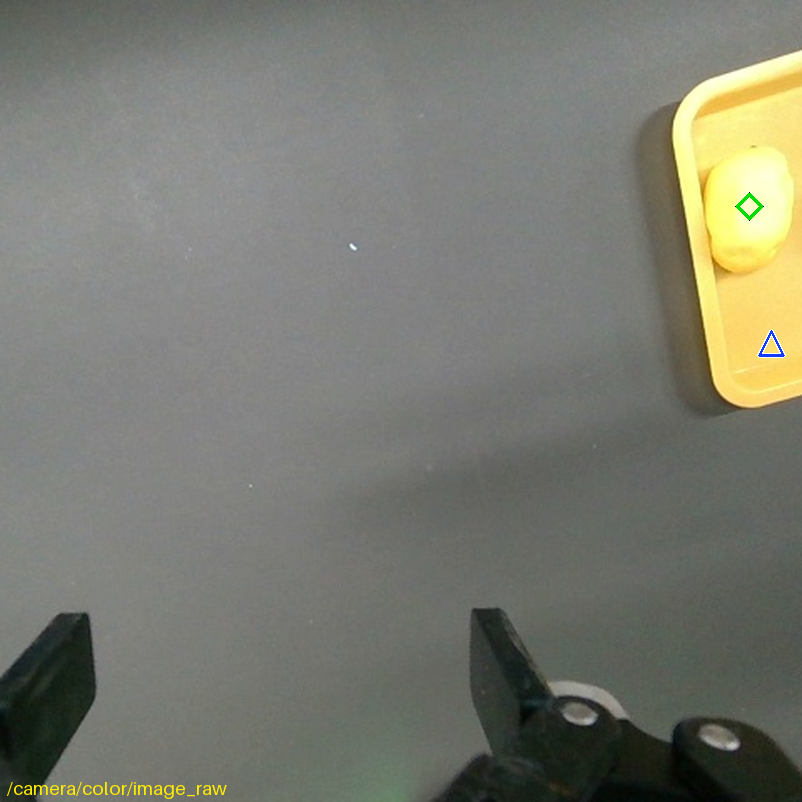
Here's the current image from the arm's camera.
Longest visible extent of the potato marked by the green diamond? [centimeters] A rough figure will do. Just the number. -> 9
